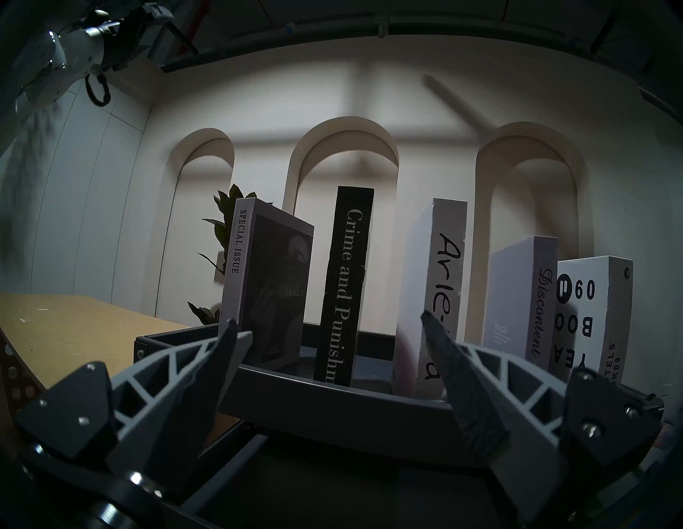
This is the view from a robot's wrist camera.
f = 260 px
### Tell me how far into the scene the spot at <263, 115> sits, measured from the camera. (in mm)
Estimated at 1992 millimetres.

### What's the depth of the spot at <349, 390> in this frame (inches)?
That's 9.9 inches.

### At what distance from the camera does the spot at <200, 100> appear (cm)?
Its depth is about 218.0 centimetres.

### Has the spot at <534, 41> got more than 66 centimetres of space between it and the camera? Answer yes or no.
yes

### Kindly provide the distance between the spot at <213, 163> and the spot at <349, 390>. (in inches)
That's roughly 101.2 inches.

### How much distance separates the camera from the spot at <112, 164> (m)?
Depth: 2.031 metres.

